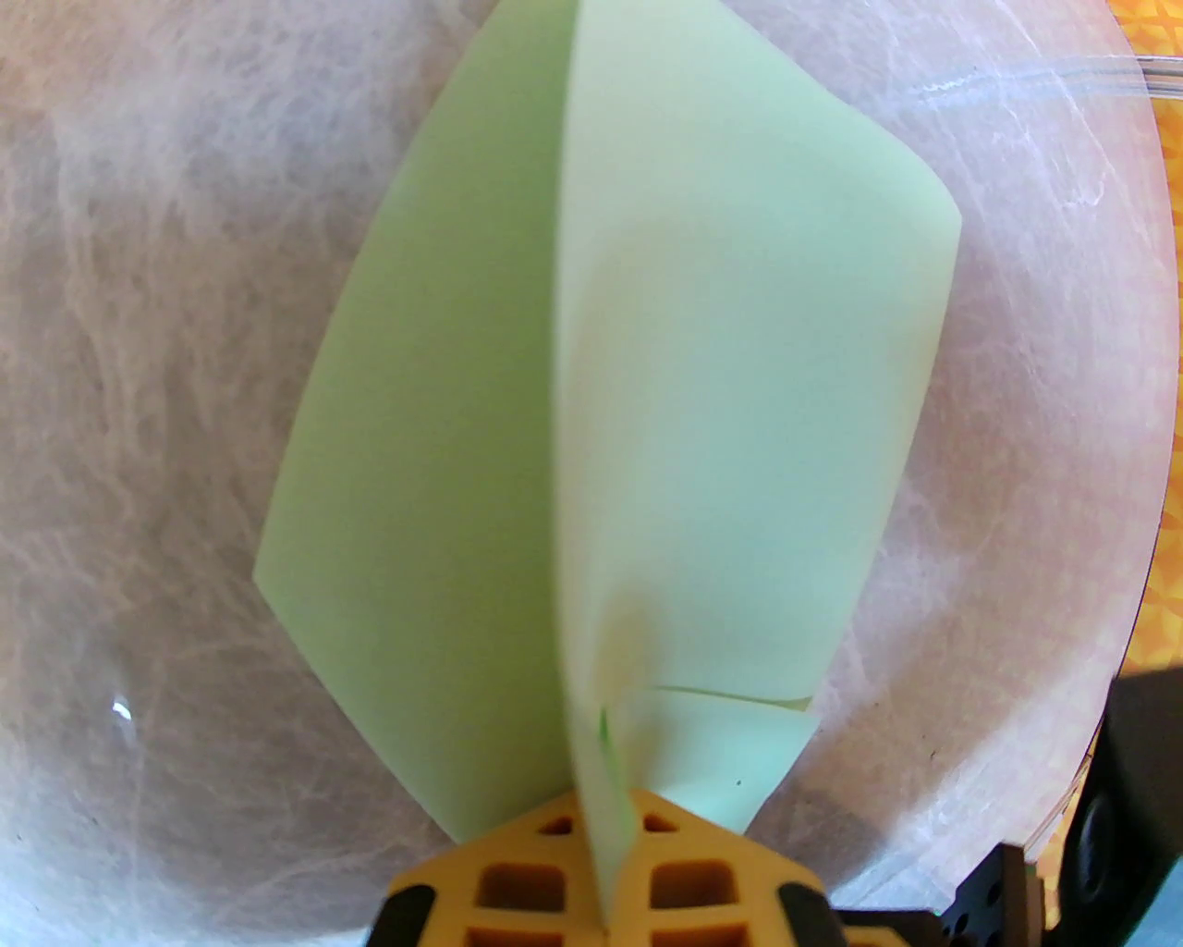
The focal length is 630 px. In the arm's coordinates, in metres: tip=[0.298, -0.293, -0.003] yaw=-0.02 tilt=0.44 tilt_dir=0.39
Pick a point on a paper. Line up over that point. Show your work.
Paper: pixel (721, 369)
Going straight down, the gripper lands at: (554, 782)
Error right in the image ~ 0.024 m
Error up in the image ~ 0.063 m
Image right, in the arm's axes = (cos(yaw), sin(yaw)) = (cos(-0.02), sin(-0.02)) = (1.000, -0.020)
Image up, in the arm's axes = (-sin(yaw), cos(yaw)) = (0.020, 1.000)
Move = error right * image right + error up * image up = 0.024 * (1.000, -0.020) + 0.063 * (0.020, 1.000) = (0.025, 0.063) m
New position = tip + move = (0.298, -0.293) + (0.025, 0.063) = (0.323, -0.230) m
Distance to move = sqrt(0.025**2 + 0.063**2) = 0.068 m
Lined up before moving (within 0.02 m)? 0.068 >= 0.02, so no
